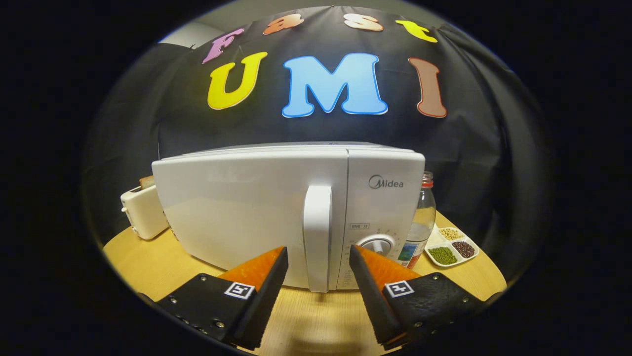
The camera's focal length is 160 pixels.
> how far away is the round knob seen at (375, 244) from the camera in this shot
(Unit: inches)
5.3 inches
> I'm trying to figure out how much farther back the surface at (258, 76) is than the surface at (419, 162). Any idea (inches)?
13.6 inches
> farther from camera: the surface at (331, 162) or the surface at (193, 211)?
the surface at (193, 211)
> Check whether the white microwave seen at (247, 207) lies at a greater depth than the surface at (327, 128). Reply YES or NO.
NO
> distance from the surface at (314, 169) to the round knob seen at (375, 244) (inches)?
3.8 inches
